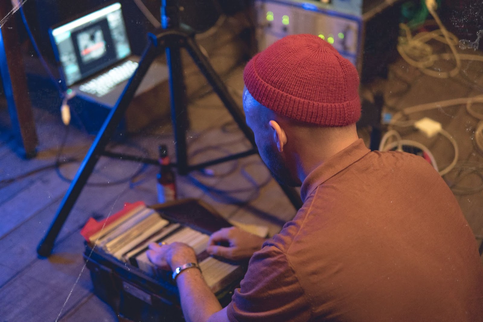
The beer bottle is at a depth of 2.4 m.
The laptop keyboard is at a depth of 2.8 m.
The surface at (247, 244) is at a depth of 2.0 m.
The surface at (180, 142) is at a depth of 2.6 m.
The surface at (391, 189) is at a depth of 1.7 m.
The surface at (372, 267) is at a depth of 1.6 m.
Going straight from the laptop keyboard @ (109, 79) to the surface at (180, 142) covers 0.5 m.
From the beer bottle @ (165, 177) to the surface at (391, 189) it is 0.9 m.
